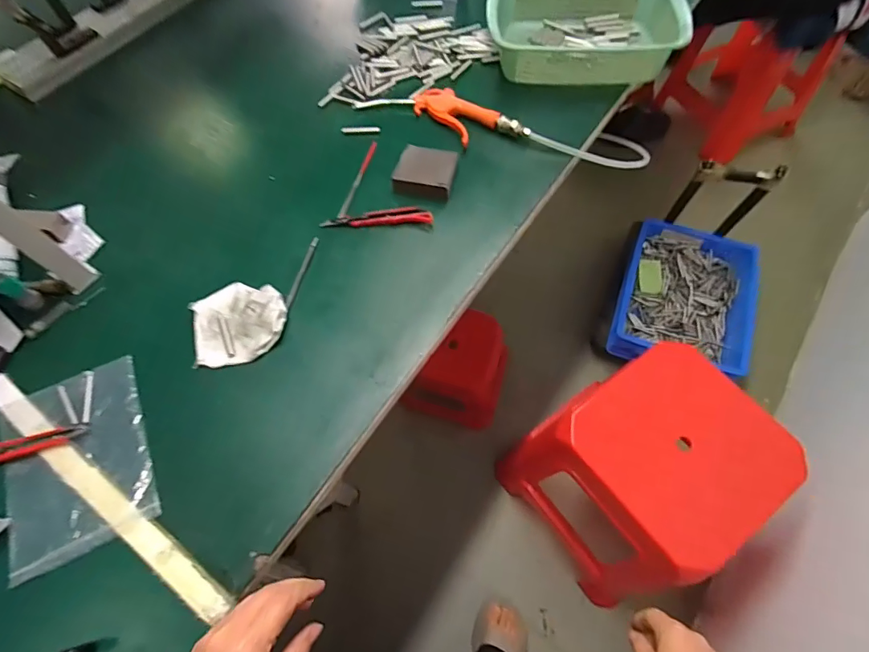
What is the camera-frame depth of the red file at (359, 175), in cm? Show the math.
Opposite edges: (376, 143), (340, 219)
Real span across the view: about 12.6 cm
Apparent span = sqrt((376 - 340)^2 + (219 - 143)^2) = 84 px
Focal length: about 450 px
Distance = focal length * real span / apparent span = 450 * 12.6 / 84 = 67.5 cm
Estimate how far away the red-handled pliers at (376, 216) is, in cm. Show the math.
Opposite edges: (321, 223), (433, 221)
Real span across the view: about 15.4 cm
Apparent span = sqrt((433 - 321)^2 + (223 - 221)^2) = 112 px
Distance = focal length * real span / apparent span = 450 * 15.4 / 112 = 61.9 cm
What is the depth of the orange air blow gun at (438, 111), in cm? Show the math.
Opposite edges: (354, 103), (525, 133)
Real span across the view: about 27.3 cm
Apparent span = sqrt((525 - 354)^2 + (133 - 103)^2) = 174 px
Distance = focal length * real span / apparent span = 450 * 27.3 / 174 = 70.6 cm
